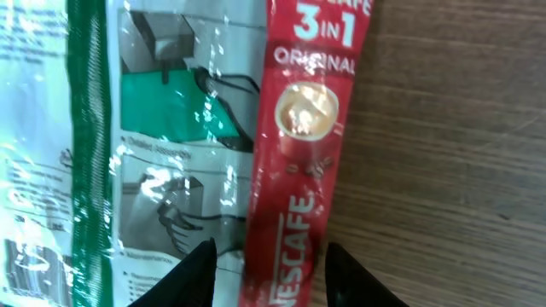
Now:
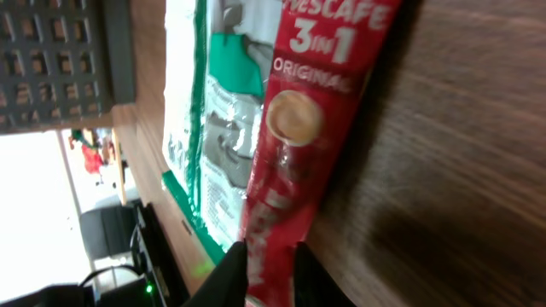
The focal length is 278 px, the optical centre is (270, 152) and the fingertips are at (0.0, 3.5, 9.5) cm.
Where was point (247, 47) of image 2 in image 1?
[207, 82]
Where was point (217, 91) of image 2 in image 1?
[152, 146]
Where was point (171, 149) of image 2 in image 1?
[19, 267]
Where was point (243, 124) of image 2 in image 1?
[209, 175]
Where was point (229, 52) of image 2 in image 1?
[171, 92]
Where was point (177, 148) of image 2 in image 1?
[34, 261]
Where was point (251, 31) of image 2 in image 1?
[209, 61]
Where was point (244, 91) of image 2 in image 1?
[204, 136]
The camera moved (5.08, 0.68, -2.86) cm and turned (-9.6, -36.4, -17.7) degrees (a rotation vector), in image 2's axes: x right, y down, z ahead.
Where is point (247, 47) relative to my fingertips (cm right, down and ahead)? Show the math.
Same point in image 1: (207, 82)
Lens distortion: small
Corrected for the turn = (207, 82) rotated by (9.6, 36.4, 17.7) degrees = (429, 31)
Shift in x = 429 - 247 = 182 px
Pixels from centre = 429 - 270 = 159 px
Depth = (focal length * move right - pixels from centre * move ahead) / shift = (278 * 5.08 - 159 * (-2.86)) / 182 = (1412.24 - (-454.74)) / 182 = 1866.98 / 182 = 10.3 cm
Right of the camera = (x - centre x) * depth / focal length = (247 - 270) * 10.3 / 278 = -0.9 cm
Down from the camera = (y - centre y) * depth / focal length = (47 - 152) * 10.3 / 278 = -3.9 cm
From the fingertips = (right, down, depth) - fingertips = (-0.9, -3.9, 10.3) - (0.0, 3.5, 9.5) = (-0.9, -7.4, 0.8) cm
Between the fingers? no
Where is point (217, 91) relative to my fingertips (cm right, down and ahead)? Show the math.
Same point in image 1: (152, 146)
Lens distortion: small
Corrected for the turn = (152, 146) rotated by (9.6, 36.4, 17.7) degrees = (348, 92)
Shift in x = 348 - 217 = 131 px
Pixels from centre = 348 - 270 = 78 px
Depth = (focal length * move right - pixels from centre * move ahead) / shift = (278 * 5.08 - 78 * (-2.86)) / 131 = (1412.24 - (-223.08)) / 131 = 1635.32 / 131 = 12.5 cm
Right of the camera = (x - centre x) * depth / focal length = (217 - 270) * 12.5 / 278 = -2.4 cm
Down from the camera = (y - centre y) * depth / focal length = (91 - 152) * 12.5 / 278 = -2.7 cm
From the fingertips = (right, down, depth) - fingertips = (-2.4, -2.7, 12.5) - (0.0, 3.5, 9.5) = (-2.4, -6.2, 3.0) cm
Between the fingers? no
